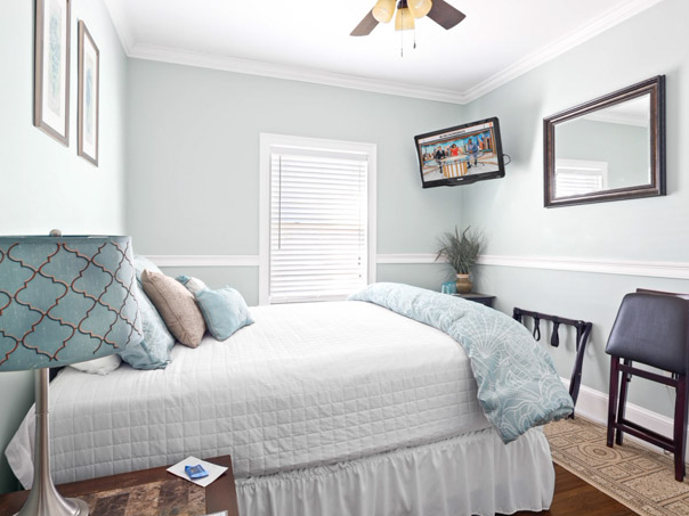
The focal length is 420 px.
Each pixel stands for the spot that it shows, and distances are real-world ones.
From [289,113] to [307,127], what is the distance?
198 mm

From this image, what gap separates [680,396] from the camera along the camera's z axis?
218 cm

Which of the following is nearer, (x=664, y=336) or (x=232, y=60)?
(x=664, y=336)

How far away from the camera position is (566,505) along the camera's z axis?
1.97 m

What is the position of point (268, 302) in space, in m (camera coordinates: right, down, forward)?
(-0.67, 0.39, 3.75)

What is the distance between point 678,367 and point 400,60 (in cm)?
293

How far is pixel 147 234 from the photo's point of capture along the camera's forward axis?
341cm

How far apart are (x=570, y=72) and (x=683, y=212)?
1379mm

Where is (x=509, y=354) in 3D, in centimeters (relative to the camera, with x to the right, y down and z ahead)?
(72, 42, 183)

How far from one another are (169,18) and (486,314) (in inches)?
113

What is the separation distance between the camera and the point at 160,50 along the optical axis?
3366mm

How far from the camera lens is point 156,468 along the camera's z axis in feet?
4.14

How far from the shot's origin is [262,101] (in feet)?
12.1

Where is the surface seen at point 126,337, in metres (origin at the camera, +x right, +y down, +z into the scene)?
(-0.45, 0.17, 0.88)

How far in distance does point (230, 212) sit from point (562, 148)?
2.70m

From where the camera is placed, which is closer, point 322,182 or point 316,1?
point 316,1

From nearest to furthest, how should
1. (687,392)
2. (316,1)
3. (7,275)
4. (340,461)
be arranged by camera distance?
1. (7,275)
2. (340,461)
3. (687,392)
4. (316,1)

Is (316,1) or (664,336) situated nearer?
(664,336)

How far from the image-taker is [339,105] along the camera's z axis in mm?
3926

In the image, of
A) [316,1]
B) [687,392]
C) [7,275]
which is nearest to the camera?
[7,275]

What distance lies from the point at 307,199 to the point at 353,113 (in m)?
0.94

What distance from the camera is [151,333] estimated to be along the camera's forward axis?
1.59 meters

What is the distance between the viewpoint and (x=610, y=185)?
9.21 ft
